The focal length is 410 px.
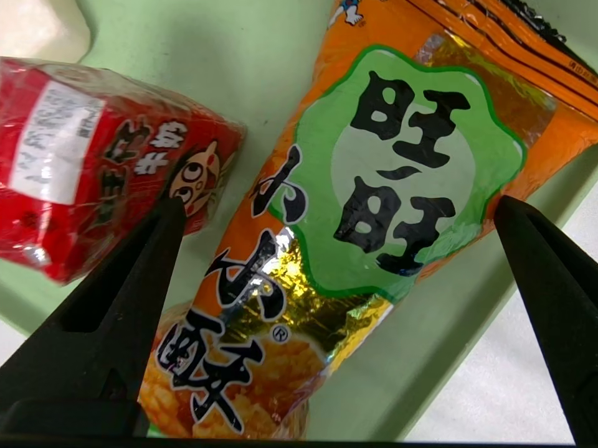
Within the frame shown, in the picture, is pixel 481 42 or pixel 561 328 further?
pixel 481 42

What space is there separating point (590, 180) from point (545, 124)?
47 mm

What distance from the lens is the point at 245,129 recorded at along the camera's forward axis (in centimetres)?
16.9

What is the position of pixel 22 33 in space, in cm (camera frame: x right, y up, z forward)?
(-10.7, 7.4, 15.7)

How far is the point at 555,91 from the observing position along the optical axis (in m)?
0.111

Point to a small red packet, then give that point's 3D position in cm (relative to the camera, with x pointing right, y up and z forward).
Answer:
[89, 162], at (-4.6, 1.3, 8.9)

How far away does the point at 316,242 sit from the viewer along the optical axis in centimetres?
10.8

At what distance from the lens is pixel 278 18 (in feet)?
0.533

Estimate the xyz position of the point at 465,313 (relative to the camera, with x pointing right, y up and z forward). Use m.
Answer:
(0.067, -0.037, 0.162)

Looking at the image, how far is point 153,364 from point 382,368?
0.324 ft

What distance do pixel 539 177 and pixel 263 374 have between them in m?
0.098

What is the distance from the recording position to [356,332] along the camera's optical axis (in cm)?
11.3

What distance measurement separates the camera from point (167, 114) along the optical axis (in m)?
0.109

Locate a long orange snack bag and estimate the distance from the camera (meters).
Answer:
(388, 186), 0.107 meters

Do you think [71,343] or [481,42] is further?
[481,42]

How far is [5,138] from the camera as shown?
0.084 meters

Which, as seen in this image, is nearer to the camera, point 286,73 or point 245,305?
point 245,305

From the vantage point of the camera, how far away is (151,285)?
0.094 metres

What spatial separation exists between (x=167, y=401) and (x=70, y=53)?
14.7 centimetres
